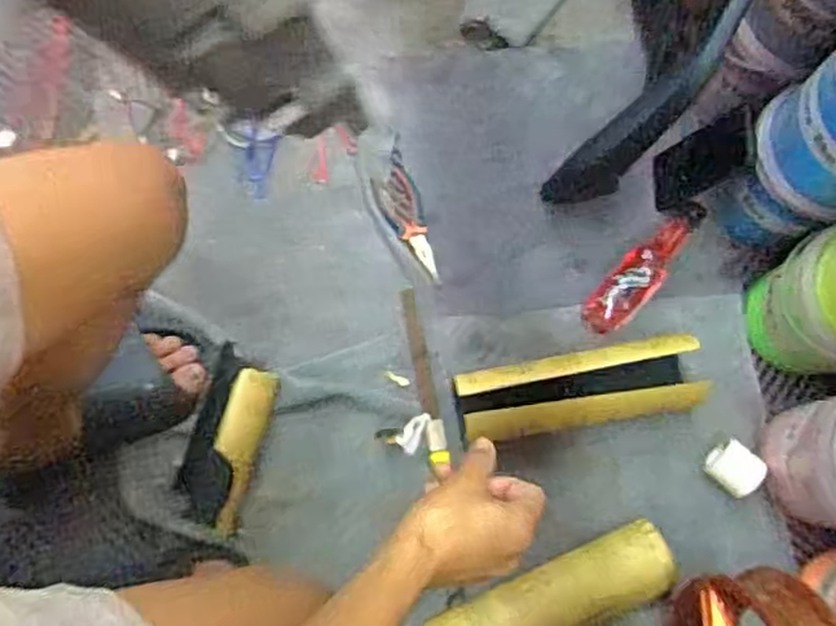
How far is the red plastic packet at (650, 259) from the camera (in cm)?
96.3
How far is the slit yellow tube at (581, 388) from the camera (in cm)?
91.7
